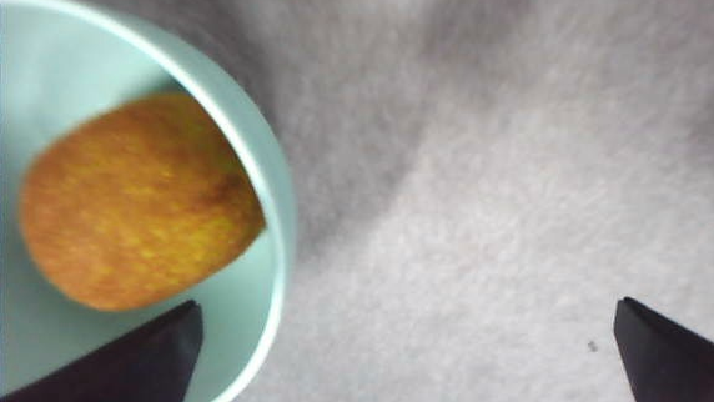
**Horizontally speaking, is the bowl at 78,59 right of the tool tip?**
Nope.

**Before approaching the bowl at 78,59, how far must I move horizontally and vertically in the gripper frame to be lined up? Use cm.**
It's 9.8 centimetres left and 4.6 centimetres up in the gripper's frame.

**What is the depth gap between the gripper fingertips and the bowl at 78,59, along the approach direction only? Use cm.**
It's 6.5 centimetres.

